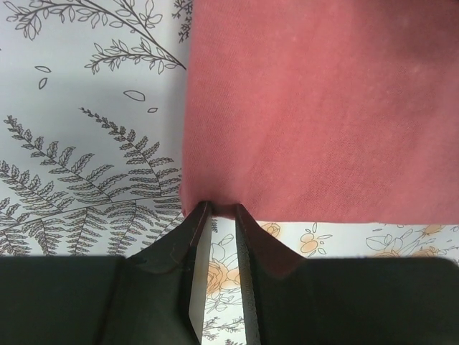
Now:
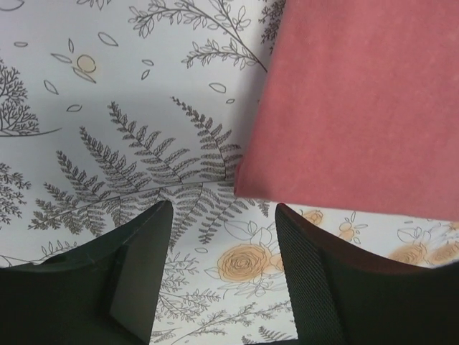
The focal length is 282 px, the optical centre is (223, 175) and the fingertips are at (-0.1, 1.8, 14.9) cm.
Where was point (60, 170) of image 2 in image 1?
out of view
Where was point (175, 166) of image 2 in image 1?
[100, 184]
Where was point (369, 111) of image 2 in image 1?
[315, 114]
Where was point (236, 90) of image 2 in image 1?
[157, 97]
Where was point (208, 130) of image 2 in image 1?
[131, 143]
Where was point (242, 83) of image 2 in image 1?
[164, 89]
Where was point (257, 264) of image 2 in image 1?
[212, 280]
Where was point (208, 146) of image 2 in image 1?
[135, 161]
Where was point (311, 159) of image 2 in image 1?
[257, 170]
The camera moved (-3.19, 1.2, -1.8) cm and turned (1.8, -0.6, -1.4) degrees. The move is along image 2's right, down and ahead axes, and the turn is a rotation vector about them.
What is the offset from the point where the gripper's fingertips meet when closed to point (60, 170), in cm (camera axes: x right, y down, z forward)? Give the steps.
Match in image 1: out of view, so can't triangulate
Estimated depth ≈ 14.3 cm
Right of the camera = (x - centre x) × depth / focal length = (60 - 223) × 14.3 / 282 = -8.3 cm
Down from the camera = (y - centre y) × depth / focal length = (170 - 175) × 14.3 / 282 = -0.3 cm
From the fingertips = (right, down, depth) - fingertips = (-8.3, -0.3, 14.3) - (-0.1, 1.8, 14.9) = (-8.2, -2.1, -0.6) cm
Is that point where the fingertips would close? no
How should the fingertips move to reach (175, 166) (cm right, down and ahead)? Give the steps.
Match in image 1: (100, 184)
Lens distortion: small
Without the rotation = (100, 184) rotated by (-1.8, 0.6, 1.4) degrees = (103, 190)
Parallax in x = 103 - 175 = -72 px
Pixels from centre = 103 - 223 = -120 px
Depth = (focal length × move right - pixels from centre × move ahead) / parallax = (282 × (-3.19) - (-120) × (-1.8)) / (-72) = (-899.58 - 216) / (-72) = -1115.58 / (-72) = 15.5 cm
Right of the camera = (x - centre x) × depth / focal length = (175 - 223) × 15.5 / 282 = -2.6 cm
Down from the camera = (y - centre y) × depth / focal length = (166 - 175) × 15.5 / 282 = -0.5 cm
From the fingertips = (right, down, depth) - fingertips = (-2.6, -0.5, 15.5) - (-0.1, 1.8, 14.9) = (-2.5, -2.3, 0.6) cm
Is that point where the fingertips would close? no
